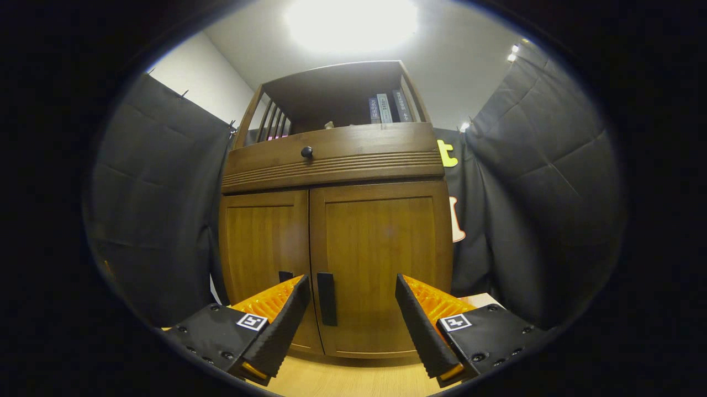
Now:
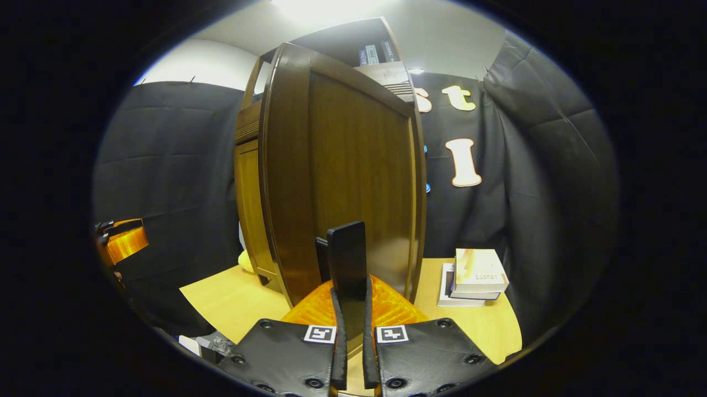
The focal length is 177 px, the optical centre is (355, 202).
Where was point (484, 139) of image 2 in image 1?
[465, 196]
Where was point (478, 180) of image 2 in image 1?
[462, 235]
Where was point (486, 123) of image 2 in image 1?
[467, 179]
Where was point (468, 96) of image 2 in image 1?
[451, 151]
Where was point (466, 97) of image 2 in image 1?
[449, 152]
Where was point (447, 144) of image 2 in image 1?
hidden
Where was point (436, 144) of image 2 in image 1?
hidden
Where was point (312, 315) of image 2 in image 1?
on the gripper
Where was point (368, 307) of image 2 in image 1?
on the gripper
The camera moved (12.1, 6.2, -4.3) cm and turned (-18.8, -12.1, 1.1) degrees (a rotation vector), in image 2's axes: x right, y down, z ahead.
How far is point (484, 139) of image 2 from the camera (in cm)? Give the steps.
In image 1: (465, 196)
Lens distortion: too large to triangulate
Depth ~ 77.0 cm
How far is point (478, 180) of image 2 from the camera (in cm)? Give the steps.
In image 1: (462, 235)
Lens distortion: too large to triangulate
Depth ~ 80.0 cm
